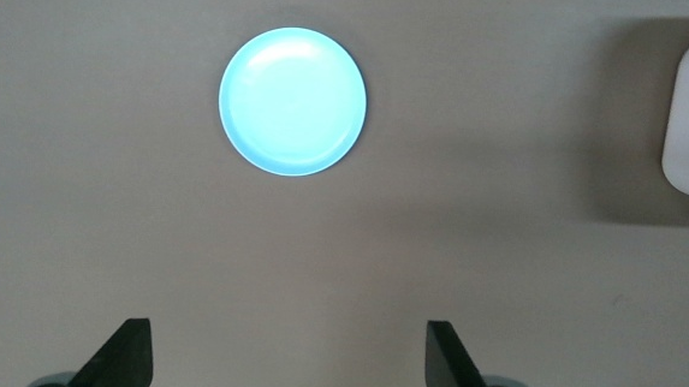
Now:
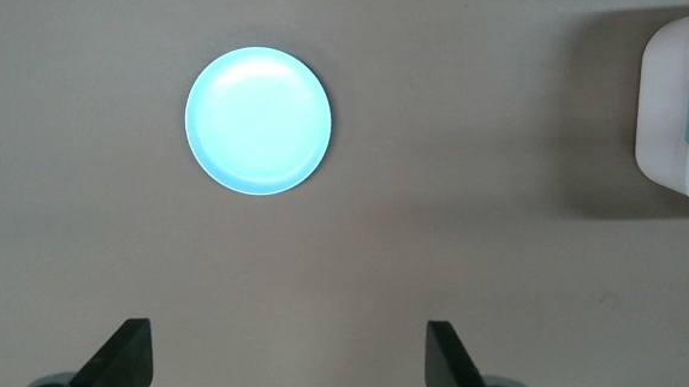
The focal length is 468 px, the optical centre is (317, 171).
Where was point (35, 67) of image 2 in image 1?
[71, 32]
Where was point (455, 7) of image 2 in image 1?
[497, 3]
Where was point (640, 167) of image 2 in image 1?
[665, 174]
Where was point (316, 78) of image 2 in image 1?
[354, 63]
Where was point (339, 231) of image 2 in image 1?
[363, 216]
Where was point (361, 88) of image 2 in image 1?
[397, 76]
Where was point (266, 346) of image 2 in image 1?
[281, 325]
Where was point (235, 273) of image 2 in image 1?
[256, 251]
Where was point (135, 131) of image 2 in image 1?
[167, 103]
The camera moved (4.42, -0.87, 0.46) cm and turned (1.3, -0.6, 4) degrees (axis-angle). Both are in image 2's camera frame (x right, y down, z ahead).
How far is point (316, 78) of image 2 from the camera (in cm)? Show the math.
Match in image 1: (354, 63)
Lens distortion: small
With the camera's turn undone = (354, 63) rotated by (-1.3, 0.6, -4) degrees = (352, 72)
Shift in x = 352 - 316 = 36 px
Pixels from centre = 352 - 317 = 35 px
Depth = (focal length * move right - pixels from centre * move ahead) / shift = (468 * 4.42 - 35 * 0.46) / 36 = (2068.56 - 16.1) / 36 = 2052.46 / 36 = 57.0 cm
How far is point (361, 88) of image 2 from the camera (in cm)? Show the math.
Match in image 1: (397, 76)
Lens distortion: small
With the camera's turn undone = (397, 76) rotated by (-1.3, 0.6, -4) degrees = (395, 81)
Shift in x = 395 - 361 = 34 px
Pixels from centre = 395 - 317 = 78 px
Depth = (focal length * move right - pixels from centre * move ahead) / shift = (468 * 4.42 - 78 * 0.46) / 34 = (2068.56 - 35.88) / 34 = 2032.68 / 34 = 59.8 cm
